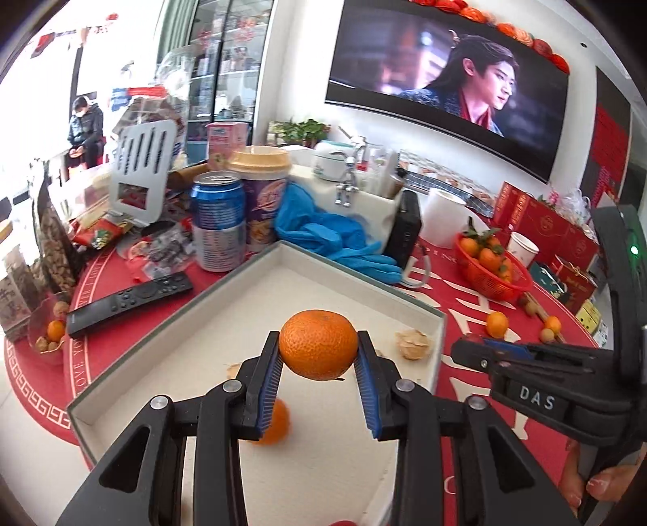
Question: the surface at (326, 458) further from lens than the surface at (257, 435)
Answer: Yes.

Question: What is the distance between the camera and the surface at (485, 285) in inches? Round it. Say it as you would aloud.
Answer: Thirteen inches.

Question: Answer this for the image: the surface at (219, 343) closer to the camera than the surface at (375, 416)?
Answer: No.

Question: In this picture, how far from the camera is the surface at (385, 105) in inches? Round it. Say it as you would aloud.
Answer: Fifty-six inches.

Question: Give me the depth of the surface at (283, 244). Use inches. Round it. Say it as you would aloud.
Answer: Eleven inches.

